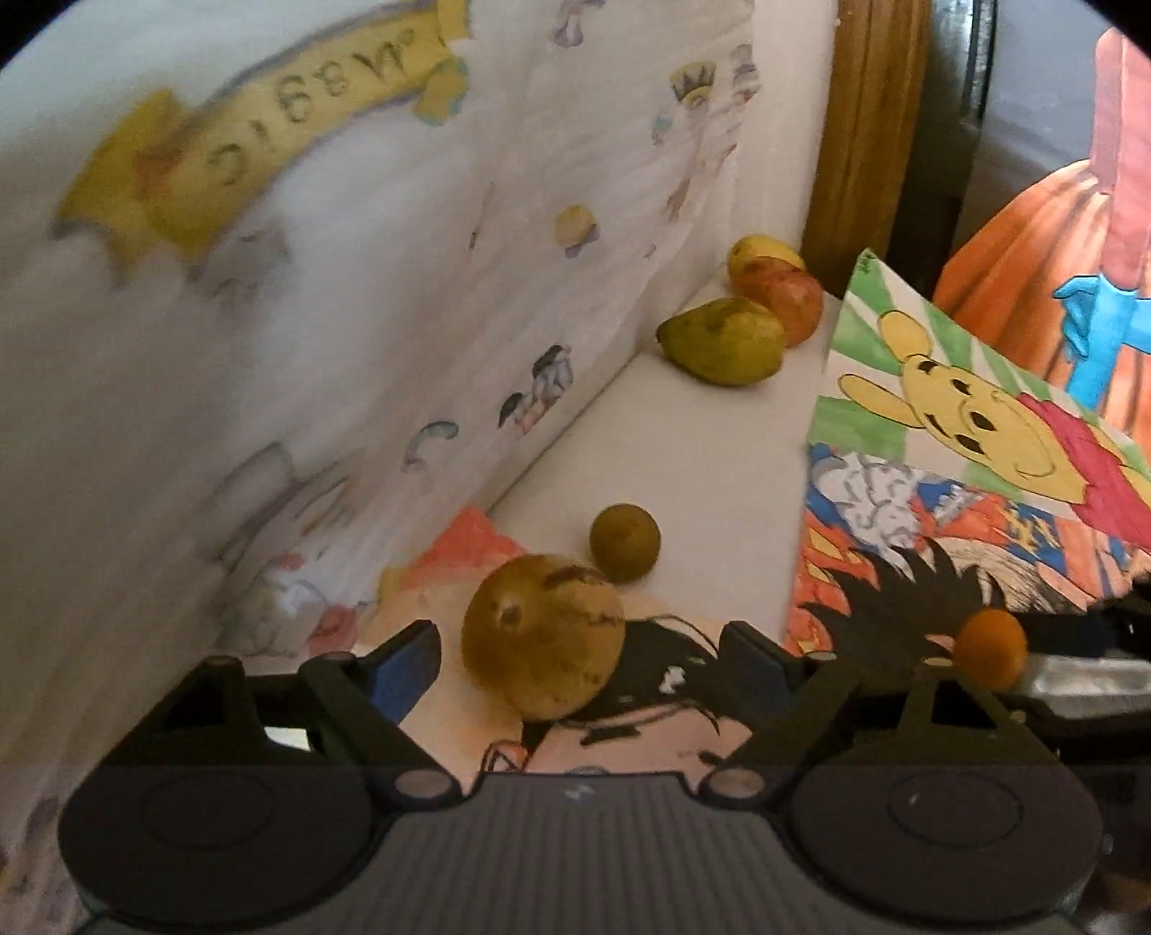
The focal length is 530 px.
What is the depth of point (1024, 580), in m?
0.194
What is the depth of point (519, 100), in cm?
8.6
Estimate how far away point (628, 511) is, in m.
0.190
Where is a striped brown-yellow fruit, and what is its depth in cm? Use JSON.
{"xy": [545, 618], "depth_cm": 13.7}
